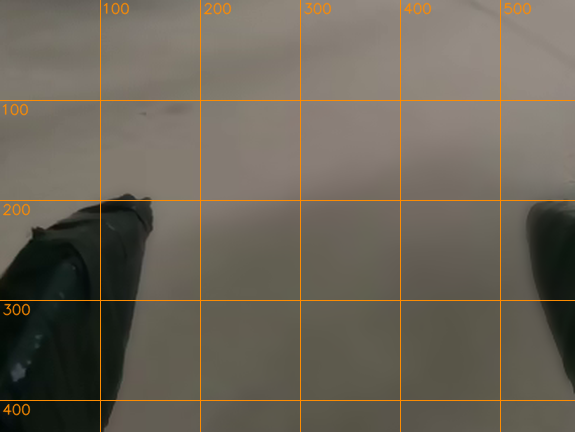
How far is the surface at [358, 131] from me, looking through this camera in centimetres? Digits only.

20.8

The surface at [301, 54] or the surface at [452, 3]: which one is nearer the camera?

surface at [301, 54]

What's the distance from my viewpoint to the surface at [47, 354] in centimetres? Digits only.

6.2

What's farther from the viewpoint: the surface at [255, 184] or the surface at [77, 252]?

surface at [255, 184]

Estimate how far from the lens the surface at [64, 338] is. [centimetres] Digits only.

6.5

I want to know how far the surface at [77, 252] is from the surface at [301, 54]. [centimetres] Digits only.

18.9

